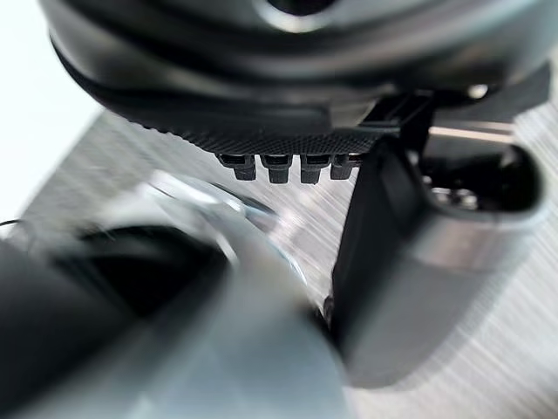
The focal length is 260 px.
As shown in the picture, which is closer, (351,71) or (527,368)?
(351,71)

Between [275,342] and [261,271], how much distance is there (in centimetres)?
4.3

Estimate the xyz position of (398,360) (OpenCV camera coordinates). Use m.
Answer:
(0.029, 0.037, 0.070)

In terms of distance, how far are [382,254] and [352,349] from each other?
34 mm

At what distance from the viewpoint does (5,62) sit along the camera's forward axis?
35.1 centimetres

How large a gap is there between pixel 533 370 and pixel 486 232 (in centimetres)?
118.3

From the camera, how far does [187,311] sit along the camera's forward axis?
76mm

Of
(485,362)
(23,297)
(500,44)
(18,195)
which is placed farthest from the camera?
(485,362)

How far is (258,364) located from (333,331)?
0.026 m

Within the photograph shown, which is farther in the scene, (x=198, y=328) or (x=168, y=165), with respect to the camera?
(x=168, y=165)

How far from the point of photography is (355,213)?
0.218 feet

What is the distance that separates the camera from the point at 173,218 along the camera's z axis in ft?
0.514

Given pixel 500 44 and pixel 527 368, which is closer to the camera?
pixel 500 44

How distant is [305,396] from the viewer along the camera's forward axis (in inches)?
2.59

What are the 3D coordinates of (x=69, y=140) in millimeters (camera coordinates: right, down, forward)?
(-478, -178, 563)

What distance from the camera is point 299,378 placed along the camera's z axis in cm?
6.9

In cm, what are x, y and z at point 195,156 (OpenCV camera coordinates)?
(-21.8, -15.3, 60.5)

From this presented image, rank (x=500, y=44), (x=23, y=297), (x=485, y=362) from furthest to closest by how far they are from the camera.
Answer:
(x=485, y=362), (x=23, y=297), (x=500, y=44)

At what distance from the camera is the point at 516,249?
1.80 inches

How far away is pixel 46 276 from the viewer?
2.79 inches

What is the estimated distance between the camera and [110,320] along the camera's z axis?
65 millimetres

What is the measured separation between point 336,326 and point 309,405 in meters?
0.022

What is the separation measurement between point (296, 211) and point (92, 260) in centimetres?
56.2
